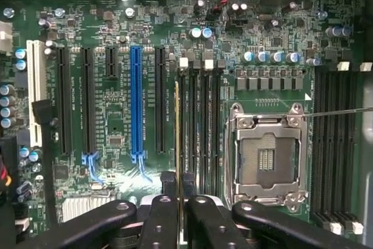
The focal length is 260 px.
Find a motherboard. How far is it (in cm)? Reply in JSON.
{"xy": [116, 31], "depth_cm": 22.1}
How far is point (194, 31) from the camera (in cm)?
21.7
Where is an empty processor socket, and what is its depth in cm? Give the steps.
Pixel: (266, 156)
Edge pixels: (224, 157), (306, 158)
Apparent span = √((306 − 224)² + (158 − 157)²) = 82 px
Real span ≈ 7.6 cm
Depth = focal length × real span ÷ apparent span = 260 × 7.6 ÷ 82 = 24.1 cm
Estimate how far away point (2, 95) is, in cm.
21.5
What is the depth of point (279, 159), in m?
0.23
